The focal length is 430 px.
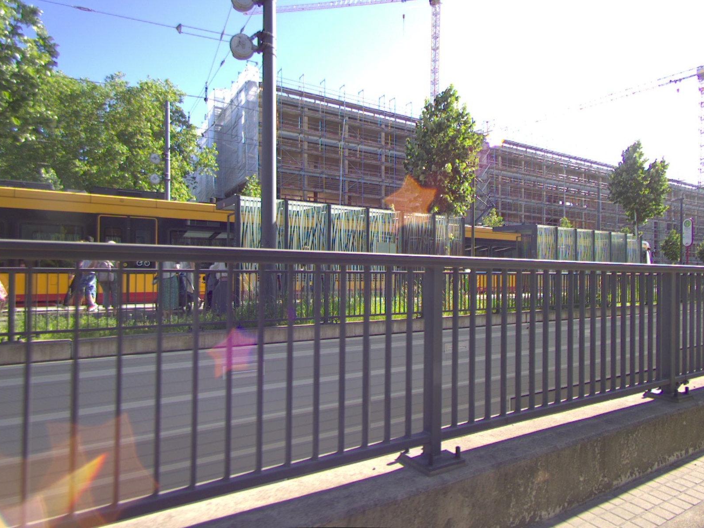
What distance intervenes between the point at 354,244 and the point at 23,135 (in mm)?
7353

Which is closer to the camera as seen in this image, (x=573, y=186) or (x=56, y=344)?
(x=56, y=344)

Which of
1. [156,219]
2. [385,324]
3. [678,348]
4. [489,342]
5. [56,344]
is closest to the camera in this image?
[678,348]

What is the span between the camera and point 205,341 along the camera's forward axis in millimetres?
7021

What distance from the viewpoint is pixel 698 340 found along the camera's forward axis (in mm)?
3822

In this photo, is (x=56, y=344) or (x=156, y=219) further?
(x=156, y=219)

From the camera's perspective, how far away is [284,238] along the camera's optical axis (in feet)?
34.5

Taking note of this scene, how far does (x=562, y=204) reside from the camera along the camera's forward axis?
242ft

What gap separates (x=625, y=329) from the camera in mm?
3162

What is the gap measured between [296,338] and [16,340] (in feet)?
13.8

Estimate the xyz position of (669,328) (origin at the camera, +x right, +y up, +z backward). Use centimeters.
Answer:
(256, -51, -355)

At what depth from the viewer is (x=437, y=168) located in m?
10.7

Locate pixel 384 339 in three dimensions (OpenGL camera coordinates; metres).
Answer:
(0.66, -1.50, -8.94)

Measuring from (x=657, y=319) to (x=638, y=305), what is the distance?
13.5 inches

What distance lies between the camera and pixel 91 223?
11702 millimetres

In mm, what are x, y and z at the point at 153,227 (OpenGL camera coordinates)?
(-5801, 1035, -12531)

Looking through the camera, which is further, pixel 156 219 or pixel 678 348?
pixel 156 219

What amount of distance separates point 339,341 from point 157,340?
3270mm

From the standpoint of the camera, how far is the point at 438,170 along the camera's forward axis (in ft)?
35.0

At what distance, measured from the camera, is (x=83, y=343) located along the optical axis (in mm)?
6133

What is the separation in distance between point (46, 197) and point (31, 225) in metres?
2.51

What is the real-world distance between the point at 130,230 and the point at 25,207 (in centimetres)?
245

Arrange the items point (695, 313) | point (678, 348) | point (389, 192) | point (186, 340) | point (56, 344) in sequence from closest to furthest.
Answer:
point (678, 348)
point (695, 313)
point (56, 344)
point (186, 340)
point (389, 192)
